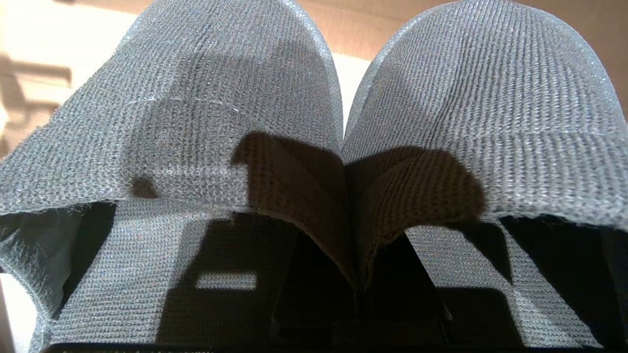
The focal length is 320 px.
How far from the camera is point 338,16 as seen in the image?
469 millimetres

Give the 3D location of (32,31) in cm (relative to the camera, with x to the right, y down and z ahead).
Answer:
(-41.7, -21.3, 46.1)

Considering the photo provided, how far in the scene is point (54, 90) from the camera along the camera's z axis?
18.73 inches

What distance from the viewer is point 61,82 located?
0.47 meters

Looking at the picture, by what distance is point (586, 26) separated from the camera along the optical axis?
477 mm

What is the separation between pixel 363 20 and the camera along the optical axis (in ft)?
1.55

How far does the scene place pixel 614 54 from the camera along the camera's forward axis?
19.15 inches

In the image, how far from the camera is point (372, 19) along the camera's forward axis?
1.547ft

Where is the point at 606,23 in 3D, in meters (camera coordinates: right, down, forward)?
(0.443, -0.233, 0.479)

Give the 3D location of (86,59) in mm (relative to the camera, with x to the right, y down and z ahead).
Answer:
(-344, -176, 470)

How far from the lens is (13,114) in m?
0.48

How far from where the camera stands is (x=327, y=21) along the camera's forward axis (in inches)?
18.46
